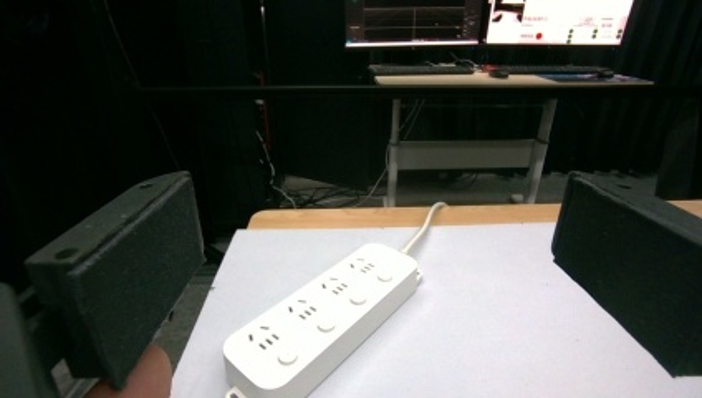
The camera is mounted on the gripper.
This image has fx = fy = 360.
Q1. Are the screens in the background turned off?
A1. No, the screens are lit.

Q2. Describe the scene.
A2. A white power strip lies on a pale sheet covering a wooden-edged table, between two dark gripper jaws. Behind it, a desk holds keyboards and a mouse beneath two lit screens. The surroundings are dark, with loose cables on the floor.

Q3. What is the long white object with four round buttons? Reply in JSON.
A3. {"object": "power strip"}

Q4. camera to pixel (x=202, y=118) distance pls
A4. roughly 1477 mm

